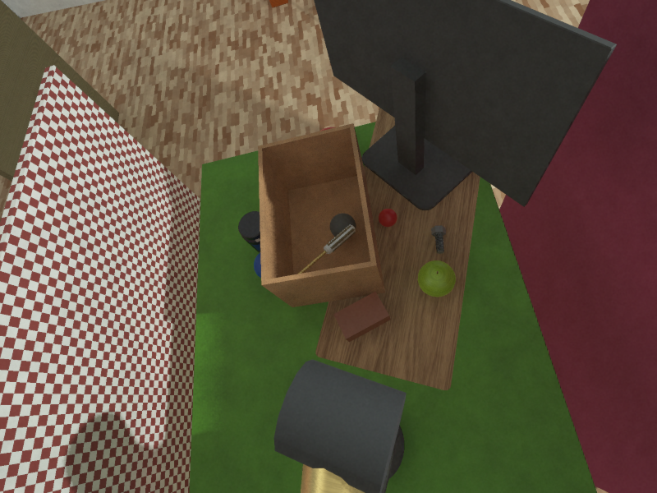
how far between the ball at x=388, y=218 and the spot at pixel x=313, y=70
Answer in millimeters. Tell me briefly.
About 1570 millimetres.
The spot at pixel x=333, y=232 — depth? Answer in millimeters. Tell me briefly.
Depth: 777 millimetres.
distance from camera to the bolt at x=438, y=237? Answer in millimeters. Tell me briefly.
Approximately 744 millimetres.
